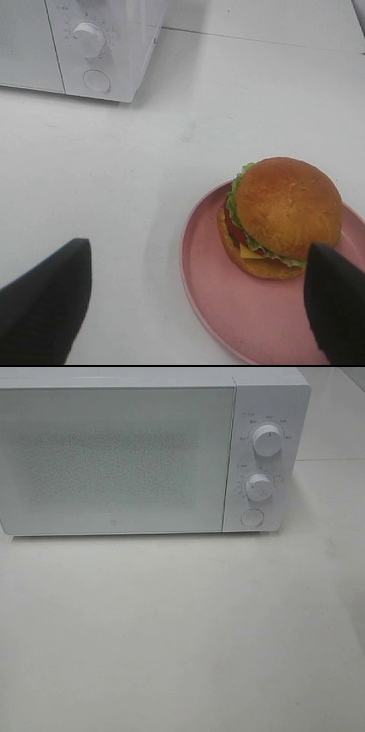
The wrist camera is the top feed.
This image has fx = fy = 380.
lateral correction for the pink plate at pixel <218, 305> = right
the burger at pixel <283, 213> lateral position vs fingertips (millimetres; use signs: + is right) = 71
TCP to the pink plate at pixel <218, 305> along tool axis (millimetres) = 177
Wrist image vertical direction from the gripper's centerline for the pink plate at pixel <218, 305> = down
